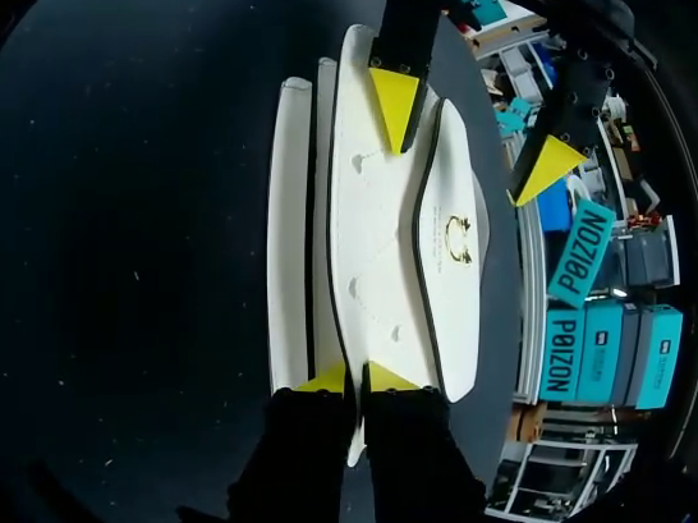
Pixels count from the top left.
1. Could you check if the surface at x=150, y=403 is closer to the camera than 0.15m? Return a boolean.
true
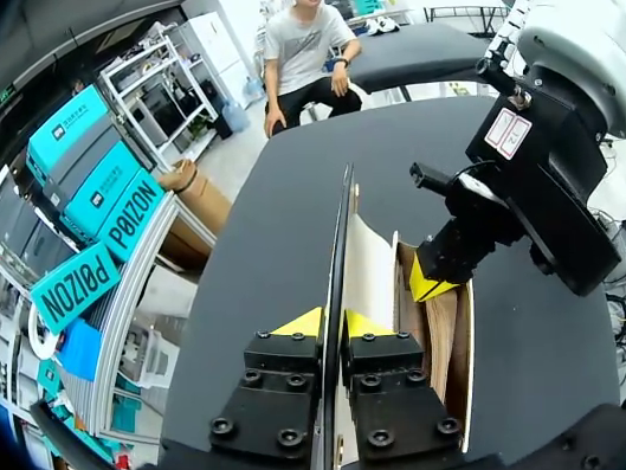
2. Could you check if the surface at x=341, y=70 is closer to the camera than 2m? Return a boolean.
true
